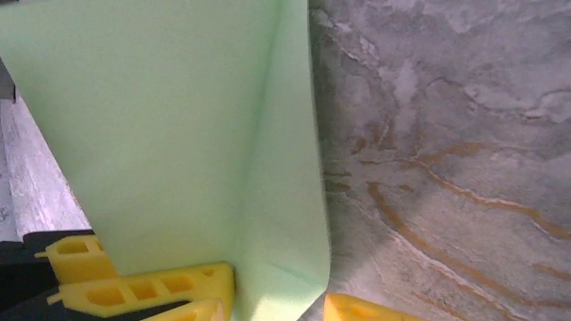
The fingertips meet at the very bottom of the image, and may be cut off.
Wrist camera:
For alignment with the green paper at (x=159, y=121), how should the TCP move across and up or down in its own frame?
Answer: 3.2 centimeters left, then 4.1 centimeters up.
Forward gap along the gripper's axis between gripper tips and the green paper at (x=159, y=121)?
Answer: 3.2 centimeters.
